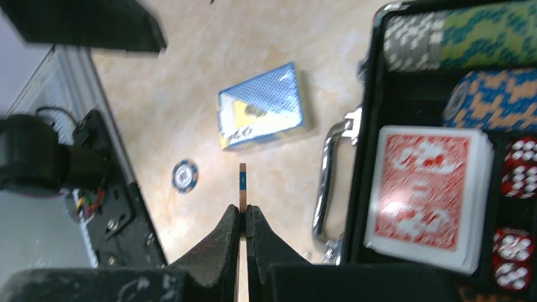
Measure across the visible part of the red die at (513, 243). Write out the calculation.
True size ≈ 1.9 cm
Edges: (512, 261), (515, 230)
Apparent size = sqrt((515 - 512)^2 + (261 - 230)^2) = 31 px
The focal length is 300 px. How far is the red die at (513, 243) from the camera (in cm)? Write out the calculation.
Distance = focal length * true size / apparent size = 300 * 1.9 / 31 = 18.4 cm
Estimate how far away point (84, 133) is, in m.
0.47
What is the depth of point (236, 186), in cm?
32.9
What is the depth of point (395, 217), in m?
0.22
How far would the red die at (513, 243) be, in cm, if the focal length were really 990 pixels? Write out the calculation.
Distance = focal length * true size / apparent size = 990 * 1.9 / 31 = 60.7 cm
